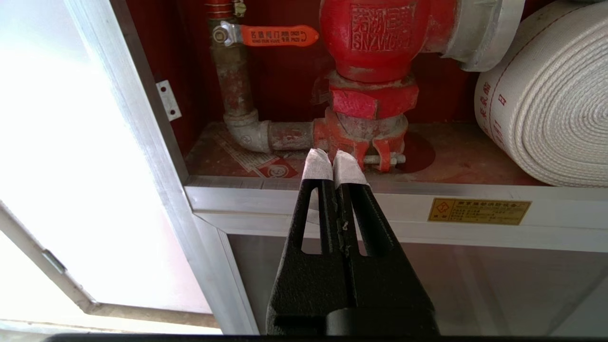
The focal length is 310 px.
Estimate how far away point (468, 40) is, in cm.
26.6
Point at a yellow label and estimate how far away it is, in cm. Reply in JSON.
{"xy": [479, 211], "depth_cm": 31.3}
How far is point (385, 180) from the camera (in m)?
0.337
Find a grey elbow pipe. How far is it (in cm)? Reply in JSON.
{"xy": [246, 130], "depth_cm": 37.0}
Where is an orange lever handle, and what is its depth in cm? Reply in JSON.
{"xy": [278, 35], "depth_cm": 27.4}
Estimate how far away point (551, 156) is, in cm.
29.8
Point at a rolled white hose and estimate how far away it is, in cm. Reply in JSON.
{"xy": [551, 104], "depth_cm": 27.7}
